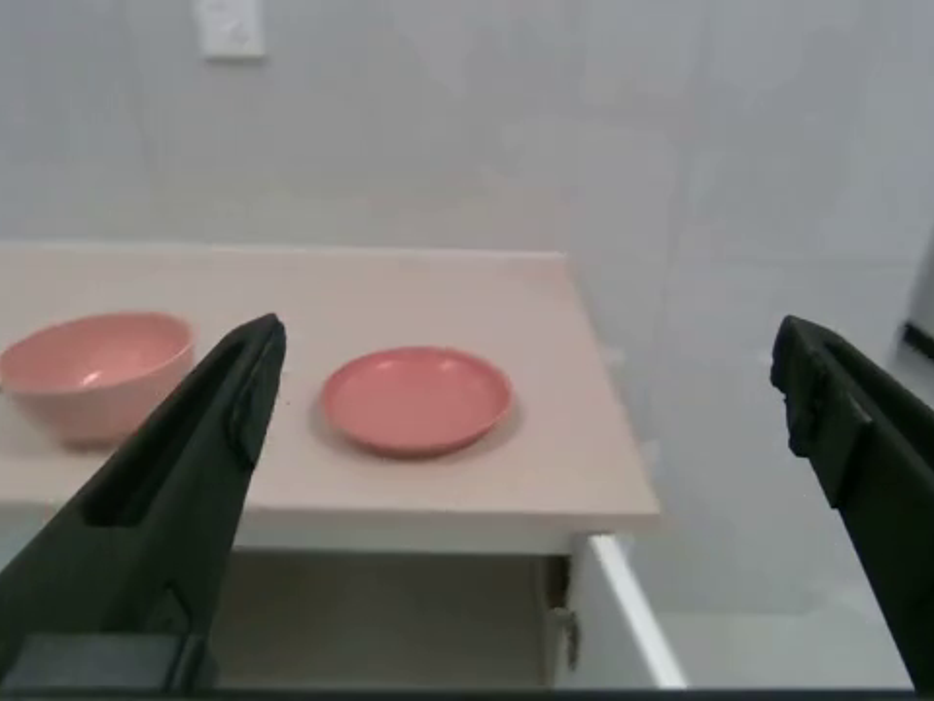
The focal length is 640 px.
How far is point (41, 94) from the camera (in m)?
0.862
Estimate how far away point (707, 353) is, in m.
1.076
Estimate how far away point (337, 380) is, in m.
0.580
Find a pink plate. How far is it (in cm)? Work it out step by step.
Position in the image: (417, 400)
Opposite edges: (322, 401), (510, 401)
Apparent size = 510 − 322 = 188 px
Physical size ≈ 16.4 cm
Depth = focal length × physical size / apparent size = 640 × 16.4 / 188 = 55.8 cm
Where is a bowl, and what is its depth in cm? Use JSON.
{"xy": [71, 372], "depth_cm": 55.7}
